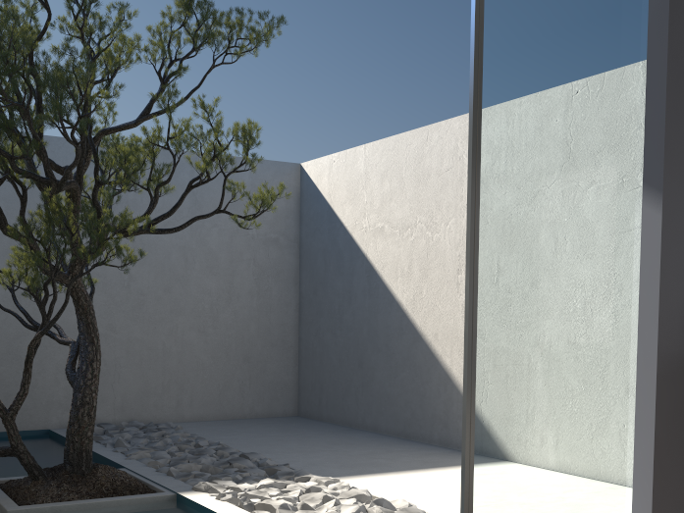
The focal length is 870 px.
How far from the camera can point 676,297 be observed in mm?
3613

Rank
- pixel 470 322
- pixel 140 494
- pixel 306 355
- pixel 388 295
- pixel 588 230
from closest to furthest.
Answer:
pixel 470 322
pixel 588 230
pixel 140 494
pixel 388 295
pixel 306 355

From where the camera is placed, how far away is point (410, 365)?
773cm

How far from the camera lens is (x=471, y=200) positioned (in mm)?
3196

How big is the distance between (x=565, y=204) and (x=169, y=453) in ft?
13.9

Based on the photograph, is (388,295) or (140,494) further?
(388,295)

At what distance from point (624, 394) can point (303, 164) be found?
6.35 meters

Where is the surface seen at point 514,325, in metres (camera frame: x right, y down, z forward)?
(0.65, 0.26, 3.30)

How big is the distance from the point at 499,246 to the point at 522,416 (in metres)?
0.65

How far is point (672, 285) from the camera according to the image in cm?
360

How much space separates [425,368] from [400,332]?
48 cm

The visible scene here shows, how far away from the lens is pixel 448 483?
18.6 feet

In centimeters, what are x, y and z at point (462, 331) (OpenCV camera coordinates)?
(99, 61, 716)

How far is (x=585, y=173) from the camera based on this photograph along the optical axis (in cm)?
352

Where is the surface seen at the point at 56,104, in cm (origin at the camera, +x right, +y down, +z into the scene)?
(-133, -70, 410)

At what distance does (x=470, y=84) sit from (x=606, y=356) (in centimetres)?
123

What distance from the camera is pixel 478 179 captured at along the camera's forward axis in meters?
3.22

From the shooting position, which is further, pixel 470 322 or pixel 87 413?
pixel 87 413

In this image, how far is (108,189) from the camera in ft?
18.6

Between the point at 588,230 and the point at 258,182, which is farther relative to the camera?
the point at 258,182

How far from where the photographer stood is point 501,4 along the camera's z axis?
333cm

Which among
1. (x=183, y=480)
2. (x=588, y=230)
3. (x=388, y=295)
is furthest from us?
(x=388, y=295)

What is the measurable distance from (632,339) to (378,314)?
4649 millimetres
